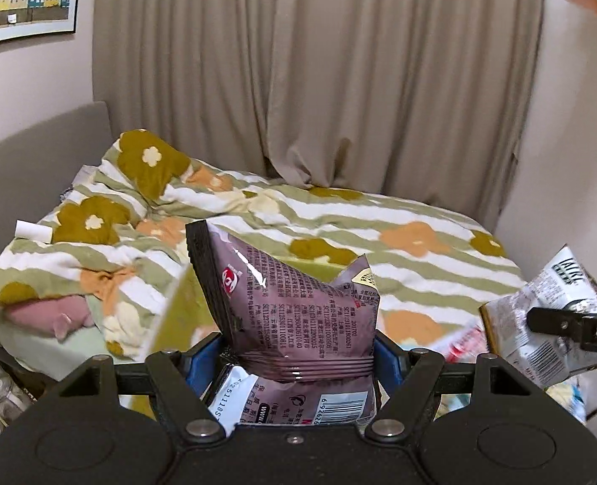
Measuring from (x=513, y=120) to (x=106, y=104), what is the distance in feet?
6.840

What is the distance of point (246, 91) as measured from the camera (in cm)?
132.2

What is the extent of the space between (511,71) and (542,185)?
58.6 centimetres

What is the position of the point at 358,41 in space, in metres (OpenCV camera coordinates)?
(0.255, -0.863, 1.127)

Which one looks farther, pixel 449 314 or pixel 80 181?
pixel 80 181

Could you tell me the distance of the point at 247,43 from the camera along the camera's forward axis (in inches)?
46.44

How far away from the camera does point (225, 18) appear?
3.705ft

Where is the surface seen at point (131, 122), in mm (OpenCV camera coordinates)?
(-872, -647, 1398)

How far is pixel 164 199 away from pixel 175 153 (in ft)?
0.642

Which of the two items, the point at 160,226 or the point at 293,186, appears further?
the point at 293,186

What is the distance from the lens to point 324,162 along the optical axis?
1442 millimetres

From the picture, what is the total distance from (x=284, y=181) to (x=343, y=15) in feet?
2.717

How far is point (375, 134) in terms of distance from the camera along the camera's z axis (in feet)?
4.532

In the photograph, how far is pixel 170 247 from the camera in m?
0.893

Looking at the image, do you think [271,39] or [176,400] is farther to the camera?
[271,39]

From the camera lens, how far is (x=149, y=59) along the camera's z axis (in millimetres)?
1214

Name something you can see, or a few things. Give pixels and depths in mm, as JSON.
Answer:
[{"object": "mauve snack bag", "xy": [296, 306], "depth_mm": 125}]

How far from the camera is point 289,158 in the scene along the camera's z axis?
139.6cm
